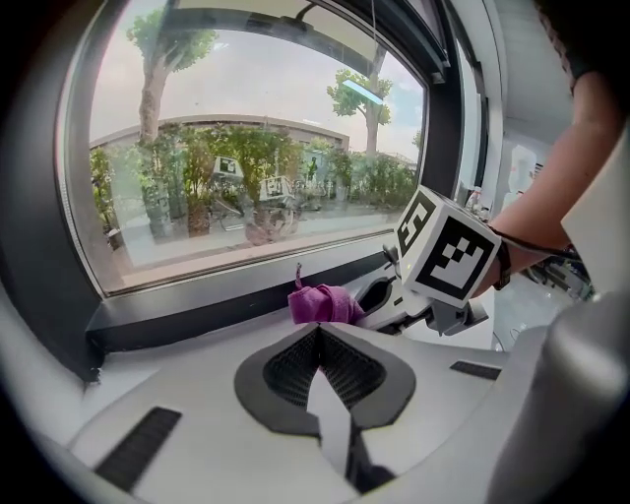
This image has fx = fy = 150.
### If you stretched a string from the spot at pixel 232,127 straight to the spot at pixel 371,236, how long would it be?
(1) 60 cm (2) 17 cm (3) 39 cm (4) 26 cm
(3)

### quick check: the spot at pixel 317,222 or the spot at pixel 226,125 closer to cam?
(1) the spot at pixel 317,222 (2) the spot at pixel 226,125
(2)

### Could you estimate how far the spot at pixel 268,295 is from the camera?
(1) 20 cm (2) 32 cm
(1)

